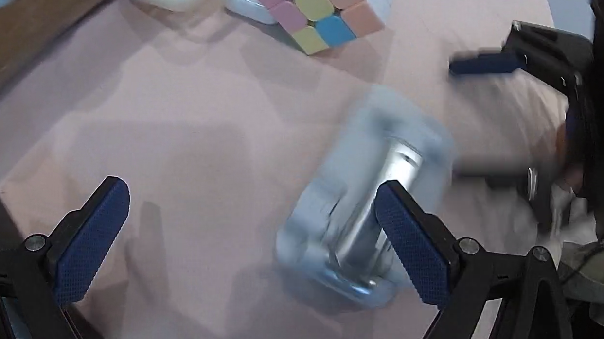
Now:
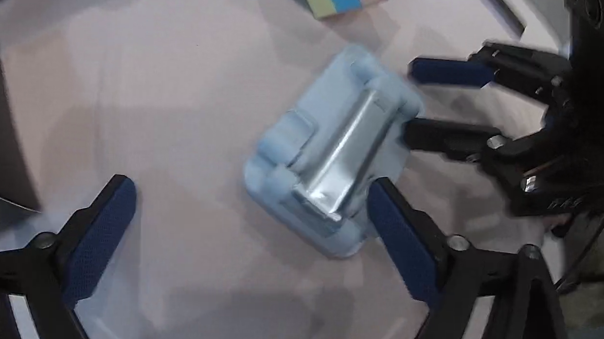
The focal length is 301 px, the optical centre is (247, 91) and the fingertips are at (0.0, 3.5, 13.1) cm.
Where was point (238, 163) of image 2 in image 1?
[270, 250]
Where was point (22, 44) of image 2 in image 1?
[14, 173]
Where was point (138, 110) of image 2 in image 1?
[157, 223]
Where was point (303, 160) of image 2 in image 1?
[333, 227]
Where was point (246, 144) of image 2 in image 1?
[275, 230]
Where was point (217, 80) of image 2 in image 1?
[226, 169]
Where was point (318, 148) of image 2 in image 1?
[347, 212]
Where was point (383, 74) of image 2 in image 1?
[403, 117]
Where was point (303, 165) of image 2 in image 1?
[334, 233]
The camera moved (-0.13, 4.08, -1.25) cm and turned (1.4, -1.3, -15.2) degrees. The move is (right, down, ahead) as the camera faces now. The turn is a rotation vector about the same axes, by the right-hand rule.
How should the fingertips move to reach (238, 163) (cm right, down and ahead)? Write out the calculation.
Same point in image 1: (270, 250)
Lens distortion: too large to triangulate
Depth by eye ≈ 13.1 cm
Right of the camera = (x − centre x) × depth ÷ focal length = (238 − 247) × 13.1 ÷ 301 = -0.4 cm
Down from the camera = (y − centre y) × depth ÷ focal length = (163 − 91) × 13.1 ÷ 301 = 3.1 cm
From the fingertips = (right, down, depth) − fingertips = (-0.4, 3.1, 13.1) − (0.0, 3.5, 13.1) = (-0.4, -0.4, 0.0) cm
Between the fingers? yes
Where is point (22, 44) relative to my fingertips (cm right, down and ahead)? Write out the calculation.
Same point in image 1: (14, 173)
Lens distortion: too large to triangulate
Depth by eye ≈ 13.6 cm
Right of the camera ≈ -12.9 cm
Down from the camera ≈ -2.7 cm
From the fingertips = (right, down, depth) − fingertips = (-12.9, -2.7, 13.6) − (0.0, 3.5, 13.1) = (-12.9, -6.2, 0.5) cm
Between the fingers? no
